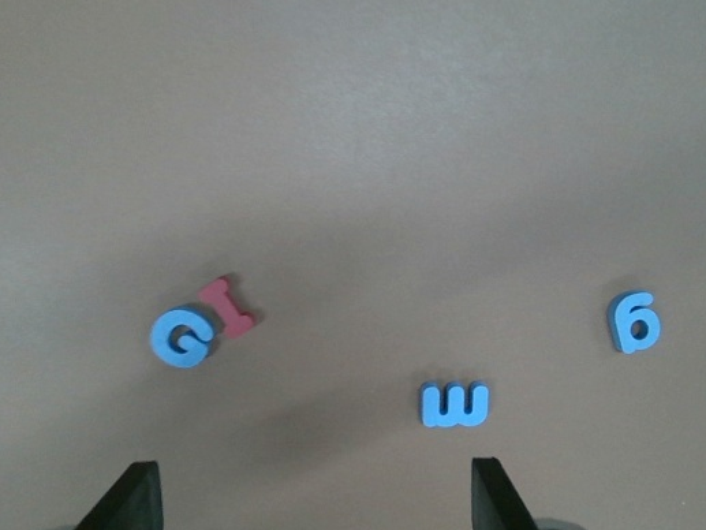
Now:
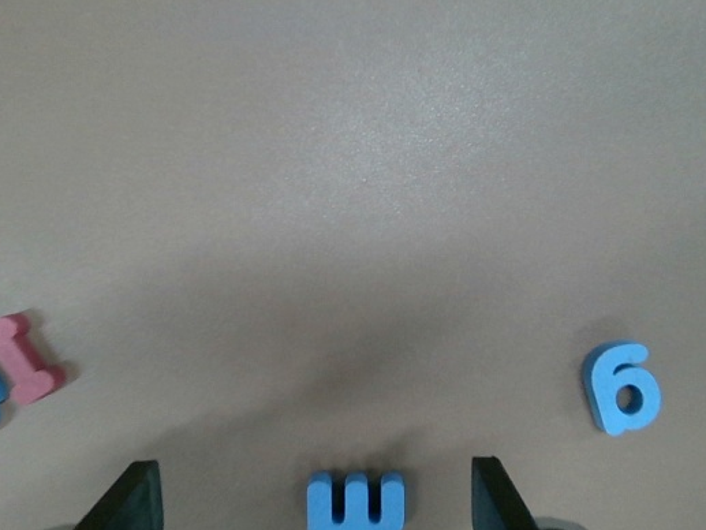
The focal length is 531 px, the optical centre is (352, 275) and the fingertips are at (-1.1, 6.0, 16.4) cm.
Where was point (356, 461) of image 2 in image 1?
[454, 374]
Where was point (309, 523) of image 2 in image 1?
[423, 415]
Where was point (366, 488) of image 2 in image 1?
[463, 391]
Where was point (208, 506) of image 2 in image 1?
[353, 405]
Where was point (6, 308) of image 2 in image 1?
[217, 272]
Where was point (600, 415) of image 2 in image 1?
[619, 341]
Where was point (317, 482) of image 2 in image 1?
[430, 388]
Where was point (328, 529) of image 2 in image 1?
[436, 418]
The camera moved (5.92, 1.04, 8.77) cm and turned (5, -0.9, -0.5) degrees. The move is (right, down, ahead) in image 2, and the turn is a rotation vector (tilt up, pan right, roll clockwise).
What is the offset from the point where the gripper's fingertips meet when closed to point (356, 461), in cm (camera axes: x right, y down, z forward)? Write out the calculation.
In image 1: (454, 374)
Lens distortion: small
Corrected for the turn = (454, 374) rotated by (-5, 0.9, 0.5) degrees = (464, 424)
Shift in x = 464 − 356 = 108 px
Pixels from centre = 464 − 352 = 112 px
Depth = (focal length × move right − pixels from centre × move ahead) / shift = (531 × 5.92 − 112 × 8.77) / 108 = (3143.52 − 982.24) / 108 = 2161.28 / 108 = 20.0 cm
Right of the camera = (x − centre x) × depth / focal length = (356 − 352) × 20.0 / 531 = 0.2 cm
Down from the camera = (y − centre y) × depth / focal length = (461 − 275) × 20.0 / 531 = 7.0 cm
Offset = (right, down, depth) − fingertips = (0.2, 7.0, 20.0) − (-1.1, 6.0, 16.4) = (1.3, 1.0, 3.6) cm
Between the fingers? no
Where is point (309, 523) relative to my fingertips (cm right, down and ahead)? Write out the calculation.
In image 1: (423, 415)
Lens distortion: small
Corrected for the turn = (423, 415) rotated by (-5, 0.9, 0.5) degrees = (432, 467)
Shift in x = 432 − 309 = 123 px
Pixels from centre = 432 − 352 = 80 px
Depth = (focal length × move right − pixels from centre × move ahead) / shift = (531 × 5.92 − 80 × 8.77) / 123 = (3143.52 − 701.6) / 123 = 2441.92 / 123 = 19.9 cm
Right of the camera = (x − centre x) × depth / focal length = (309 − 352) × 19.9 / 531 = -1.6 cm
Down from the camera = (y − centre y) × depth / focal length = (523 − 275) × 19.9 / 531 = 9.3 cm
Offset = (right, down, depth) − fingertips = (-1.6, 9.3, 19.9) − (-1.1, 6.0, 16.4) = (-0.5, 3.3, 3.5) cm
Between the fingers? no
